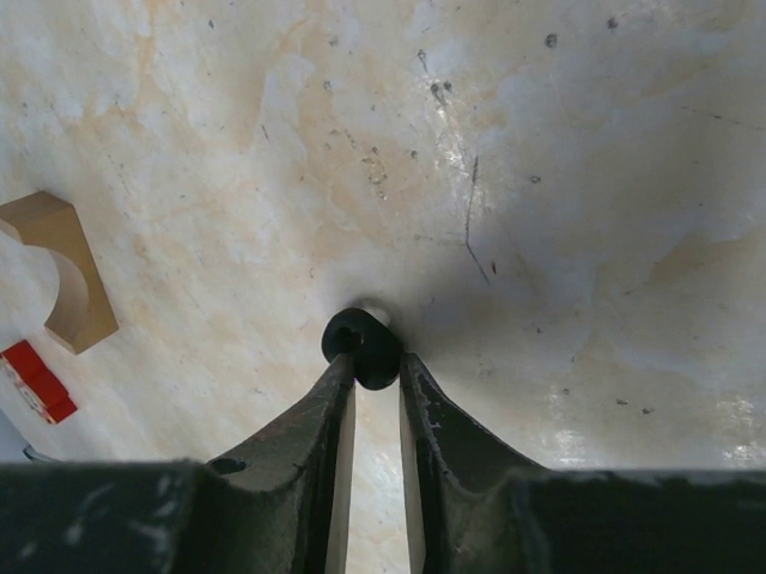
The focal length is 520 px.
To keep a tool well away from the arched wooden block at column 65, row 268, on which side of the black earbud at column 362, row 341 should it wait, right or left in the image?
right
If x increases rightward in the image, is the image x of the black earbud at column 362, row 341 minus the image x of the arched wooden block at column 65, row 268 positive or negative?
positive
